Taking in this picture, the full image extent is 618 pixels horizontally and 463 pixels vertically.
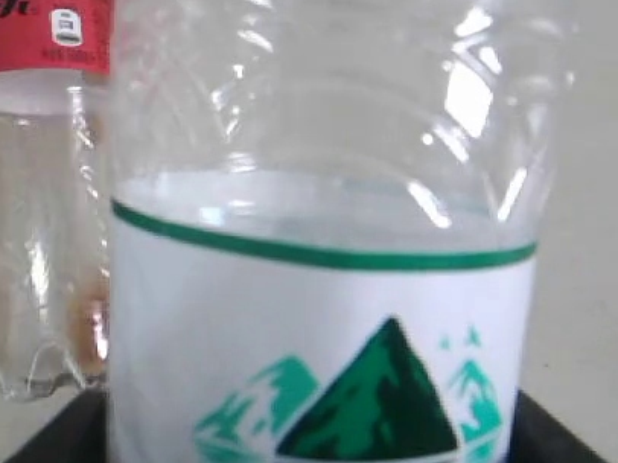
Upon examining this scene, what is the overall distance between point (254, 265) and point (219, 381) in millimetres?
14

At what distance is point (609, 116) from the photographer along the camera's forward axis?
283 millimetres

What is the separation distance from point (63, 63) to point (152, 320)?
0.212 meters

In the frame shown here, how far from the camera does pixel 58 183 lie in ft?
1.069

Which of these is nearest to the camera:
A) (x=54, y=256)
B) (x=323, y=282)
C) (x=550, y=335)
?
(x=323, y=282)

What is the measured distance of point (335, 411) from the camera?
82 mm

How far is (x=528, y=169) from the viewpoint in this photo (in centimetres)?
27.3

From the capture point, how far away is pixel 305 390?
8.1 centimetres

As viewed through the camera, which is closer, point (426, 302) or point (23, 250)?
point (426, 302)

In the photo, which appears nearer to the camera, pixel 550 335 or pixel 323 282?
pixel 323 282

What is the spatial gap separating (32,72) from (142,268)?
8.28 inches

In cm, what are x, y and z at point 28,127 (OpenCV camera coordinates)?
(-12.3, -4.6, 33.1)

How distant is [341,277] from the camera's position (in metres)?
0.080

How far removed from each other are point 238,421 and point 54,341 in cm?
26.2

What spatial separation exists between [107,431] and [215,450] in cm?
2.6

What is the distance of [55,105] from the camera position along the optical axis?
1.018 ft

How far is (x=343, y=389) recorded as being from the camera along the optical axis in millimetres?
81

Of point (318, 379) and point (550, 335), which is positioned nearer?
point (318, 379)

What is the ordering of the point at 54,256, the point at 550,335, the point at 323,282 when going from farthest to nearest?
the point at 54,256, the point at 550,335, the point at 323,282

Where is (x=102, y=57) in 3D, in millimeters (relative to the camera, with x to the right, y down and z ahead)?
(-77, -65, 283)

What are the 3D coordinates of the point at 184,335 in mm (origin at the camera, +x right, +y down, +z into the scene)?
(-14, 12, 83)

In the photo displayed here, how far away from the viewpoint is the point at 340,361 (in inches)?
3.17

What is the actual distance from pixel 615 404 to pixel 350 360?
0.759 ft
